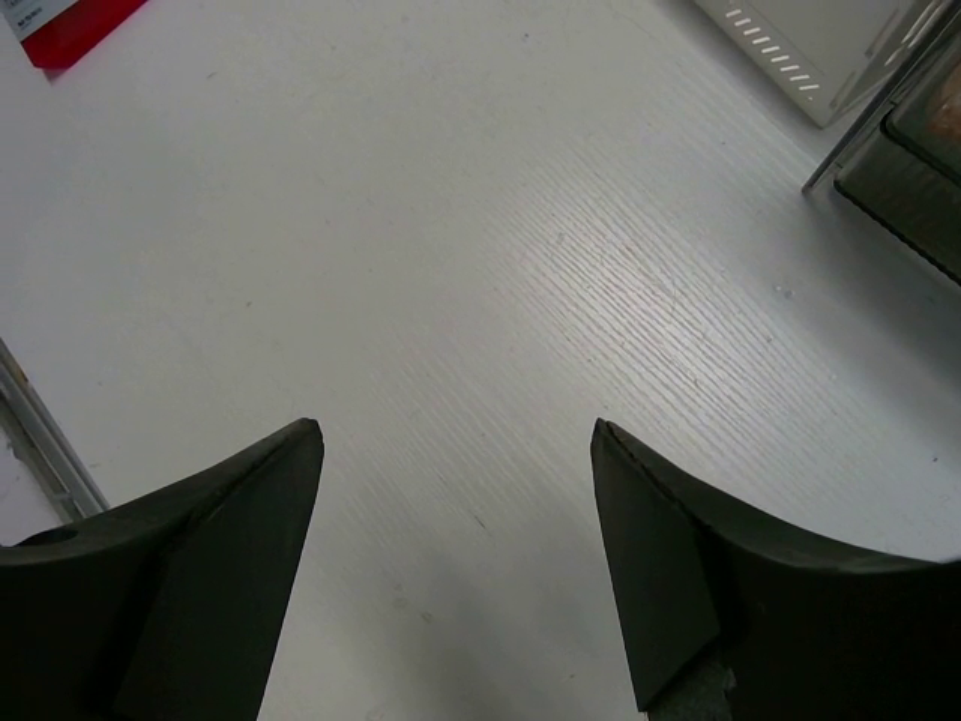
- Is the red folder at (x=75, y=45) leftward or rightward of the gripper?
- left
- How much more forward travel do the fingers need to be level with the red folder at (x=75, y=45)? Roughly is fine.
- approx. 0.31m
